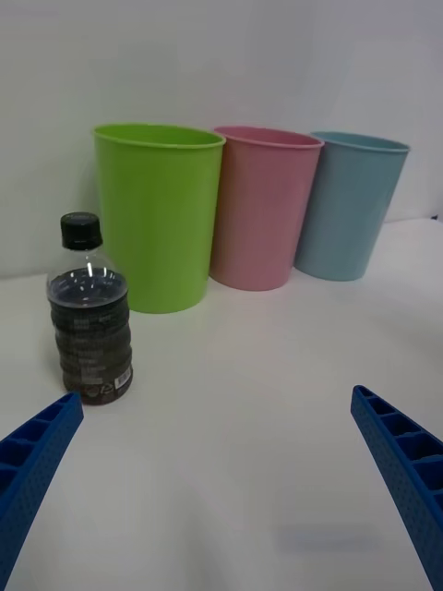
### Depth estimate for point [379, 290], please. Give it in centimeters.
63.6 cm

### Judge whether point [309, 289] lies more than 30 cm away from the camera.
yes

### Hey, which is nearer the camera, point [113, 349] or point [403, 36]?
point [113, 349]

